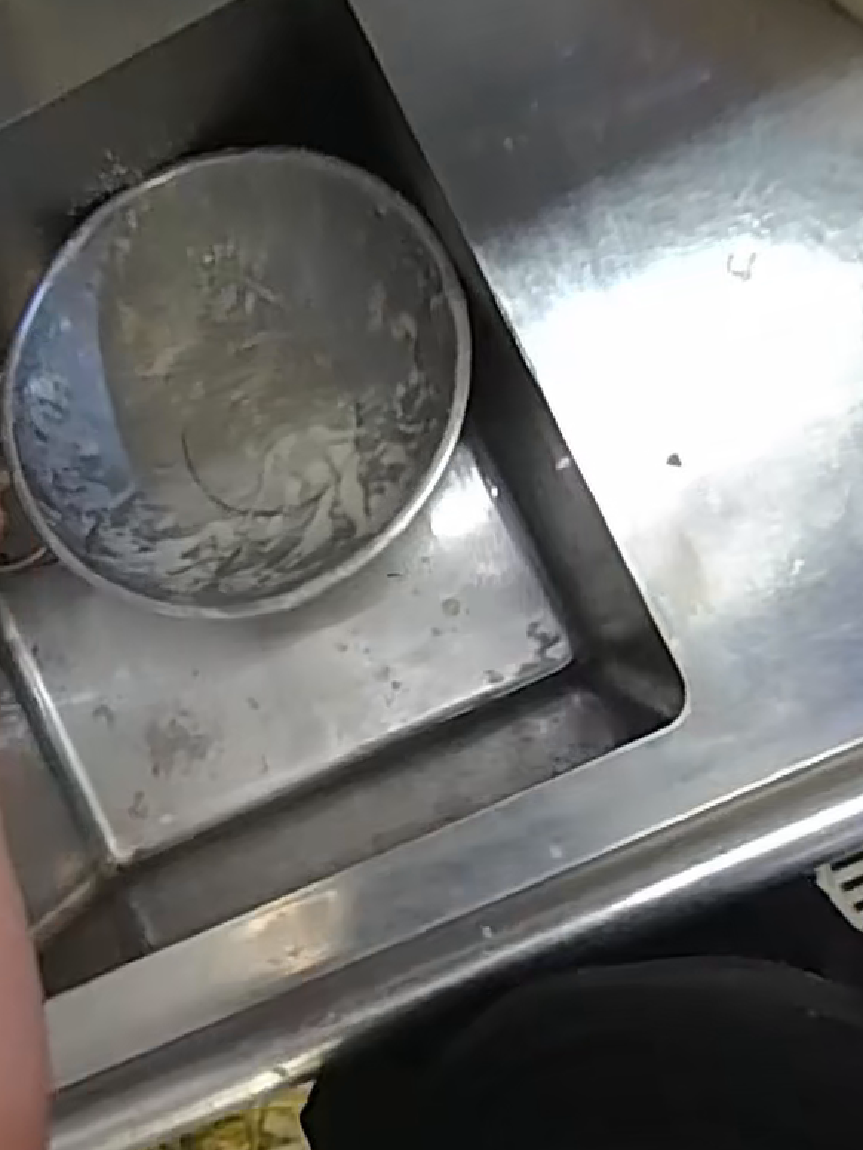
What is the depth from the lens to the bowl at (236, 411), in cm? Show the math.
Edge pixels: (4, 373), (471, 373)
Real span parallel to the image plane ≈ 35.8 cm
Apparent span = 471 - 4 = 467 px
Focal length ≈ 1020 px
Distance = focal length · real span / apparent span = 1020 · 35.8 / 467 = 78.2 cm
